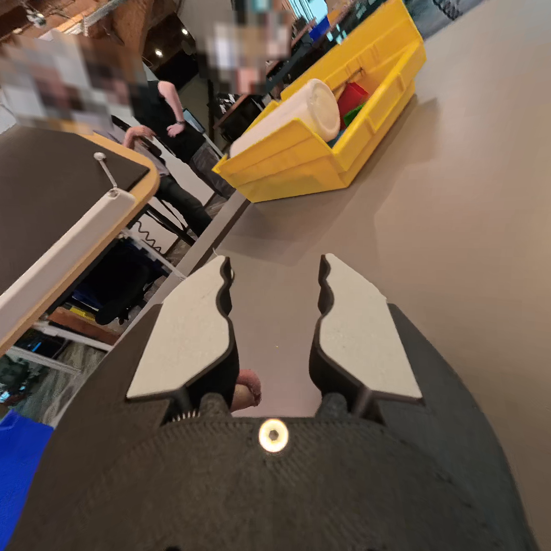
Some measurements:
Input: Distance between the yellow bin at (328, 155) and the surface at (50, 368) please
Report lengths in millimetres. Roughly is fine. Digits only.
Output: 7002
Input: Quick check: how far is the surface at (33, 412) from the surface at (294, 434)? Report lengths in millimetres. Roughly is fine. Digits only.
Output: 5527
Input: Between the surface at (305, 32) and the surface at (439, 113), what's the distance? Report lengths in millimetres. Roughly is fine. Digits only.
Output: 2785
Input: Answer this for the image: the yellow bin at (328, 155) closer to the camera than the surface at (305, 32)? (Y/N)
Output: Y
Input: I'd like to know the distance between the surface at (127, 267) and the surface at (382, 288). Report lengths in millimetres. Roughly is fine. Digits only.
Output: 2217
